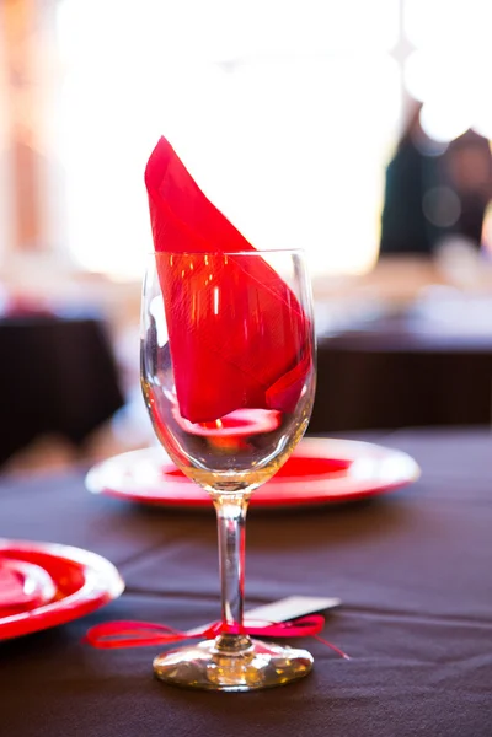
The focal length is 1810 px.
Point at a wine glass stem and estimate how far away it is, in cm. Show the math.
Position in the image: (231, 570)
Edge pixels: (231, 494), (234, 652)
Apparent span = √((234 − 231)² + (652 − 494)²) = 158 px
Real span ≈ 6.8 cm
Depth = focal length × real span ÷ apparent span = 1810 × 6.8 ÷ 158 = 77.9 cm
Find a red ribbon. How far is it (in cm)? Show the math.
Position in the image: (209, 631)
Edge pixels: (84, 639), (322, 627)
Apparent span = √((322 − 84)² + (639 − 627)²) = 238 px
Real span ≈ 10.8 cm
Depth = focal length × real span ÷ apparent span = 1810 × 10.8 ÷ 238 = 82.1 cm
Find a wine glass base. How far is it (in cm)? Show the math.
Position in the image: (233, 666)
Edge pixels: (154, 668), (311, 665)
Apparent span = √((311 − 154)² + (668 − 665)²) = 157 px
Real span ≈ 6.7 cm
Depth = focal length × real span ÷ apparent span = 1810 × 6.7 ÷ 157 = 77.2 cm
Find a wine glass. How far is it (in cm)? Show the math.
Position in the image: (229, 420)
Edge pixels: (225, 254), (233, 689)
Apparent span = √((233 − 225)² + (689 − 254)²) = 435 px
Real span ≈ 18.3 cm
Depth = focal length × real span ÷ apparent span = 1810 × 18.3 ÷ 435 = 76.1 cm
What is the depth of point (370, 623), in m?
0.843
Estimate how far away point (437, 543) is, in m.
0.998
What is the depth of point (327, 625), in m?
0.839
